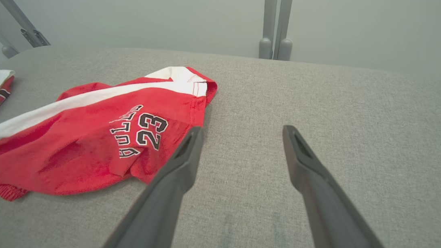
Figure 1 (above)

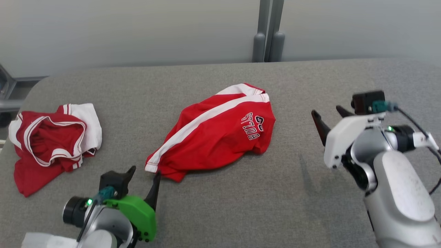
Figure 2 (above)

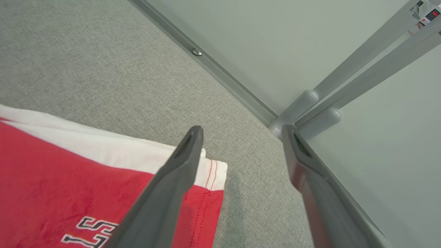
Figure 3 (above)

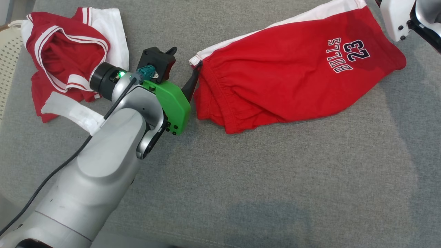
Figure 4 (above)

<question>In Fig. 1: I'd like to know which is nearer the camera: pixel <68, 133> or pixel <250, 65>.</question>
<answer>pixel <68, 133></answer>
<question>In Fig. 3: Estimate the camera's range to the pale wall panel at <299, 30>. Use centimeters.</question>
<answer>38.8 cm</answer>
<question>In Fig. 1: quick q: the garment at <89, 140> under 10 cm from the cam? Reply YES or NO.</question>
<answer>NO</answer>
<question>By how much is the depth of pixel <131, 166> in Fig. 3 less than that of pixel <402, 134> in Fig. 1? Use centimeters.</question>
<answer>9.3 cm</answer>
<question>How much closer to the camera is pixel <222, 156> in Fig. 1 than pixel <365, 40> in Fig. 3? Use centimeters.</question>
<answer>6.6 cm</answer>
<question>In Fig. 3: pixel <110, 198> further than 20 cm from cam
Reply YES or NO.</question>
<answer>NO</answer>
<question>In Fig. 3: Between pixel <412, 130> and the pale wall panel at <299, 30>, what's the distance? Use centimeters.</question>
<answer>30.4 cm</answer>
